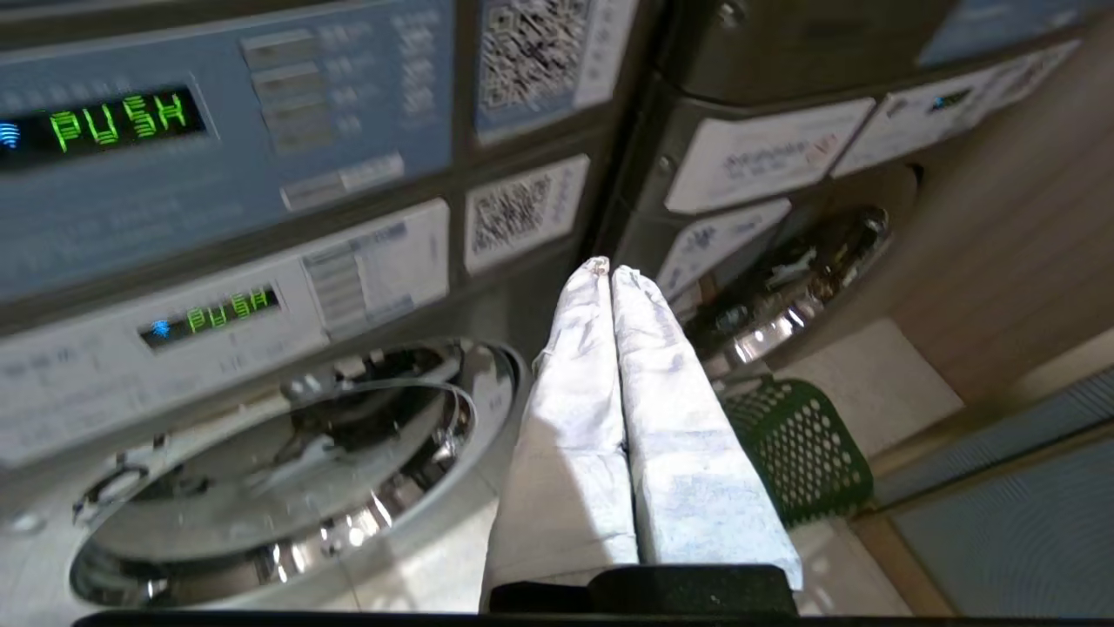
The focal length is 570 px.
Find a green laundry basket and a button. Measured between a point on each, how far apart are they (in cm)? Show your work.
Green laundry basket: at (790, 432), depth ~ 113.0 cm
Button: at (291, 46), depth ~ 23.7 cm
Gap in the image plane ~ 67.2 cm
Depth gap = 113.0 - 23.7 = 89.3 cm
Distance = sqrt(gap in the image plane**2 + depth gap**2) = sqrt(67.2**2 + 89.3**2) = 111.8 cm
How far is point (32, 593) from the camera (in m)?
0.452
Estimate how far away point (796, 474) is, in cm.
112.9
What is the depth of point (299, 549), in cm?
71.3
